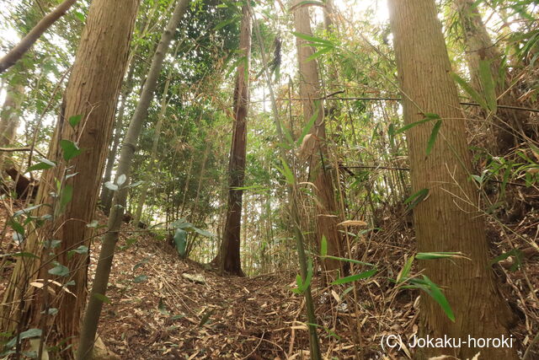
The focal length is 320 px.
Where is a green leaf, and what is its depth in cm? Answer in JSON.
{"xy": [488, 84], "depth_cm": 130.0}
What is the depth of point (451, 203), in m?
1.563
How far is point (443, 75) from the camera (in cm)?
166.9
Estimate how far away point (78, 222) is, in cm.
172.6
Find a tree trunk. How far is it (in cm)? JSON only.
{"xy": [238, 157], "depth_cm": 501.2}
